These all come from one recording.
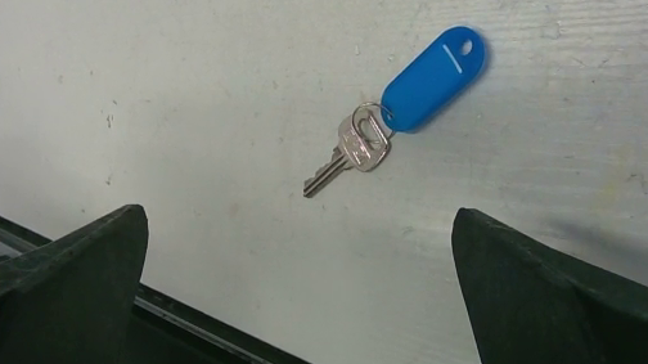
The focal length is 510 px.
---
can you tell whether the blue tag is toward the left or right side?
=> right
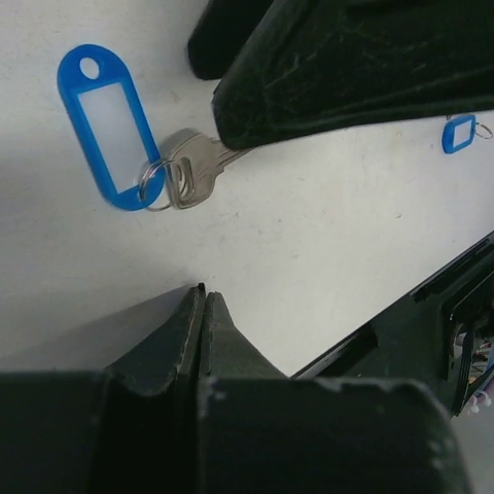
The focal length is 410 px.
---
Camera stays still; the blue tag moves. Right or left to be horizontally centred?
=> right
